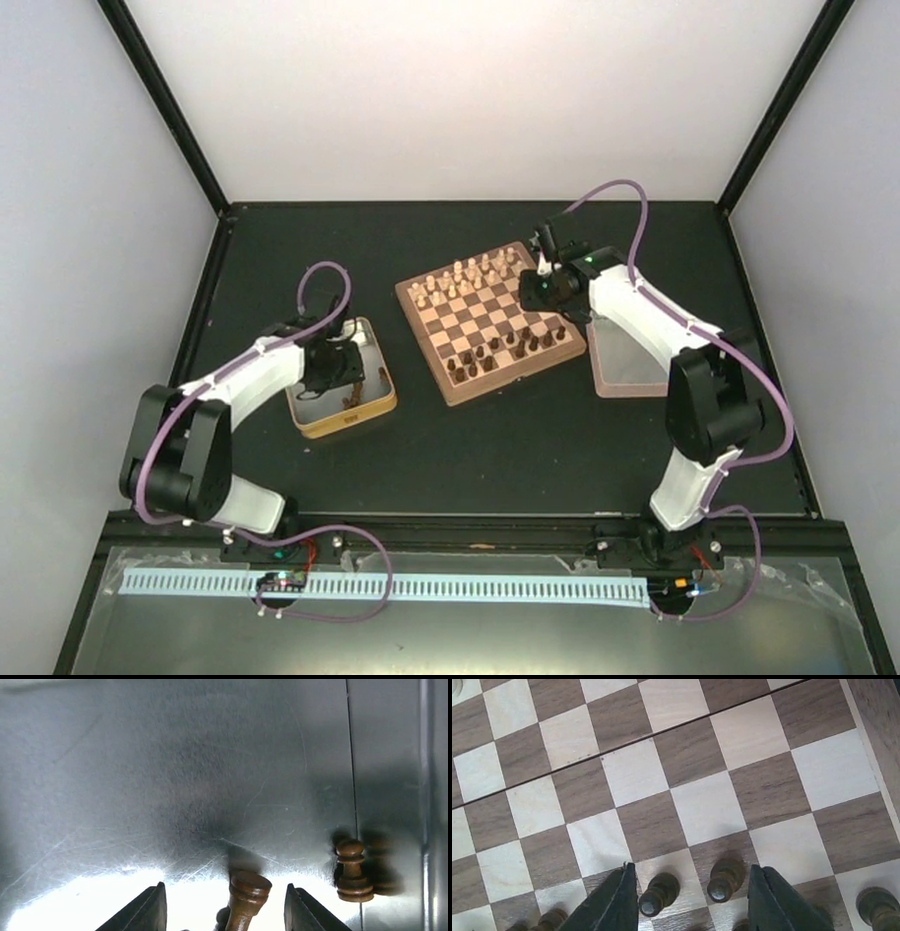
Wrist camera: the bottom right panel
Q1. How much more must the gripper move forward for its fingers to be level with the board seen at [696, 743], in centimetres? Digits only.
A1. 10.2

